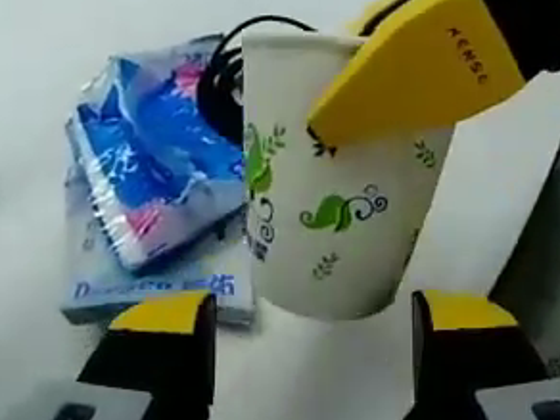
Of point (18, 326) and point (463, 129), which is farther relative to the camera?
point (463, 129)

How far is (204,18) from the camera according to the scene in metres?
0.34

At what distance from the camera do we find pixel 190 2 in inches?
14.16

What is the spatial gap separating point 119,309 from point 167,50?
19.3 cm

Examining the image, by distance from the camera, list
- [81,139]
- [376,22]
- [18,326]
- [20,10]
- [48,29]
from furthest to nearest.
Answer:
[20,10] > [48,29] > [81,139] > [18,326] > [376,22]

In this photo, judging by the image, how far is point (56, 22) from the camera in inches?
14.54

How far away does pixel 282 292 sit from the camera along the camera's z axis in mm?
121

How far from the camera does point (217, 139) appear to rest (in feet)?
0.83

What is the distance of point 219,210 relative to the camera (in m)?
0.21

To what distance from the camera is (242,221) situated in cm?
22.5

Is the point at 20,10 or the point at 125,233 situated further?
the point at 20,10

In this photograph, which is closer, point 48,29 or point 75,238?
point 75,238

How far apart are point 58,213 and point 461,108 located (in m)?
0.26

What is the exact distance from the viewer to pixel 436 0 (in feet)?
0.21

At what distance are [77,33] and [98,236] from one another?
25.3 centimetres

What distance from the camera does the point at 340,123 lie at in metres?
0.09

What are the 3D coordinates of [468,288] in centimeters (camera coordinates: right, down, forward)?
(10.2, 4.8, 20.5)

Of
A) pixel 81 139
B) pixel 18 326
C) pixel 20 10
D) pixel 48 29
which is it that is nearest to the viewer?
pixel 18 326

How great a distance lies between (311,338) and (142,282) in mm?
91

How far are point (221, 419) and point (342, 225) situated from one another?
138mm

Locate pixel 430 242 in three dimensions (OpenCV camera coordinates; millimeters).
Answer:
(85, 21, 222)

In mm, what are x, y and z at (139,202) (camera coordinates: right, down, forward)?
(-82, -2, 227)

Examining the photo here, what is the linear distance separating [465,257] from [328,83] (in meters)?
0.17
